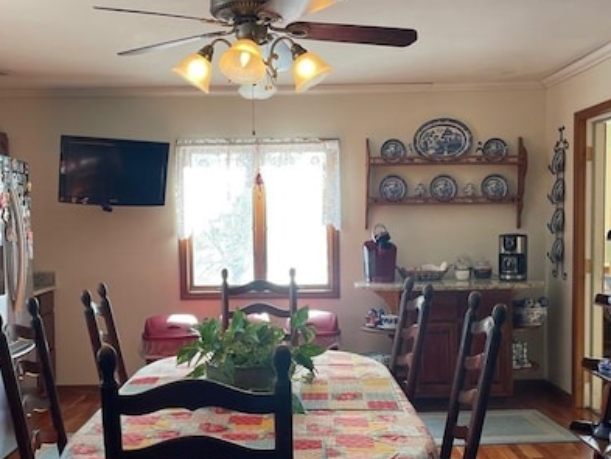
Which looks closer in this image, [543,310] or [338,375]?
[338,375]

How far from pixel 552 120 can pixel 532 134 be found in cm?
18

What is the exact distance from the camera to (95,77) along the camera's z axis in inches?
194

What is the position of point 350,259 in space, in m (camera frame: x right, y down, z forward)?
(0.36, 0.24, 5.44)

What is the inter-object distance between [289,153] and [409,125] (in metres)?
0.97

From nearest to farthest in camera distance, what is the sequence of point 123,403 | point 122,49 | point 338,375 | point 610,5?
point 123,403 → point 338,375 → point 610,5 → point 122,49

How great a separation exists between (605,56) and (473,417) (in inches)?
126

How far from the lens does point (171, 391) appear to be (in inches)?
54.7

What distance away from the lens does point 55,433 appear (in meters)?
2.25

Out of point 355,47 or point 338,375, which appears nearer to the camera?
point 338,375

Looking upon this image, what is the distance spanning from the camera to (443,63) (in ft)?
15.4

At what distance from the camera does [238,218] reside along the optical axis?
213 inches

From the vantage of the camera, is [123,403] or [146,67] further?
[146,67]

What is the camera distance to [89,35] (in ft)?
12.4

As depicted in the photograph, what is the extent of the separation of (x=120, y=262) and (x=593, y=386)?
12.0 feet

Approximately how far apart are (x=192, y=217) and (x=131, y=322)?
3.24ft

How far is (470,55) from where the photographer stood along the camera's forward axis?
4.47 m

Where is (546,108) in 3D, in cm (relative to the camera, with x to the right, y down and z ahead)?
(189, -95, 544)

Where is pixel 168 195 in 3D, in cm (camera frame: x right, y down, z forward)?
(-109, -27, 538)

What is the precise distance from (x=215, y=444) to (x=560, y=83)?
4616mm

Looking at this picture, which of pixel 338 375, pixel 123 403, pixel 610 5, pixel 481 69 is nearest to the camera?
pixel 123 403

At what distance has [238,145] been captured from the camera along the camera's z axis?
535 cm

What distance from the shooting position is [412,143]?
542cm
